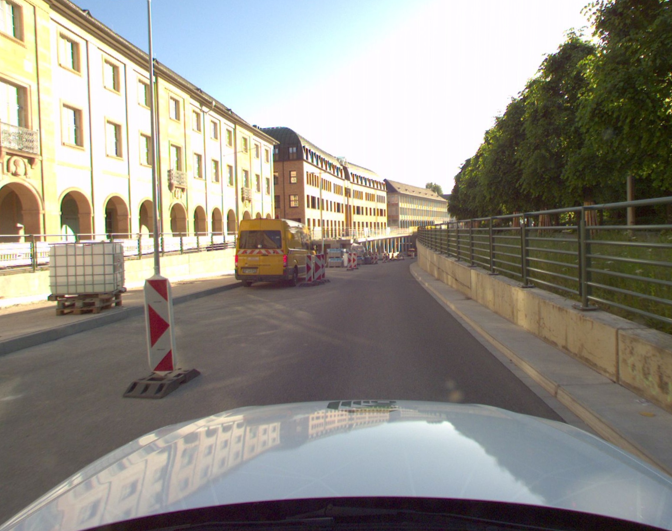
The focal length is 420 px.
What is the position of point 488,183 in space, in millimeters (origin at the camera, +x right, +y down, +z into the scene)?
(9653, -5119, 25846)

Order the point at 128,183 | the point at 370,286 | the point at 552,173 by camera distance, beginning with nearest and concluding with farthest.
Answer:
the point at 370,286, the point at 552,173, the point at 128,183

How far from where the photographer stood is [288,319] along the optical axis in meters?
8.72

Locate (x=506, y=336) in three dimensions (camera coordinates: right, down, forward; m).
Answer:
(2.51, 1.02, 6.12)

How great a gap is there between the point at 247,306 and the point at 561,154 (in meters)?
16.8

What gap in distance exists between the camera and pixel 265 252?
15.1 meters

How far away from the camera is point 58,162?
21904mm

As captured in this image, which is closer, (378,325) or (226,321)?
(378,325)

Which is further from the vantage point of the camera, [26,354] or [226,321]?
[226,321]

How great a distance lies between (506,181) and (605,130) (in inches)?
431

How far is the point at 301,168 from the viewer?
217 feet

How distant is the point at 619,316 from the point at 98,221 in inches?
1040

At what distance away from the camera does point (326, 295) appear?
41.9 feet

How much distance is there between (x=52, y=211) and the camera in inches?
842

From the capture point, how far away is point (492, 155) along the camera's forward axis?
3107cm

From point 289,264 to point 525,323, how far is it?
1109 cm

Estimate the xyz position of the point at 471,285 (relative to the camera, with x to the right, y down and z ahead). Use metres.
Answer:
(3.40, 0.49, 10.34)

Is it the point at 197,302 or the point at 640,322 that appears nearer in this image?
the point at 640,322

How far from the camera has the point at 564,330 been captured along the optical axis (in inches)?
204

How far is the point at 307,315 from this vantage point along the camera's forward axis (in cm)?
933

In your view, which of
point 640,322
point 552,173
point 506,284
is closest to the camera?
point 640,322

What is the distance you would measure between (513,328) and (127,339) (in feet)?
20.3

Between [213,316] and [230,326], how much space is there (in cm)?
128
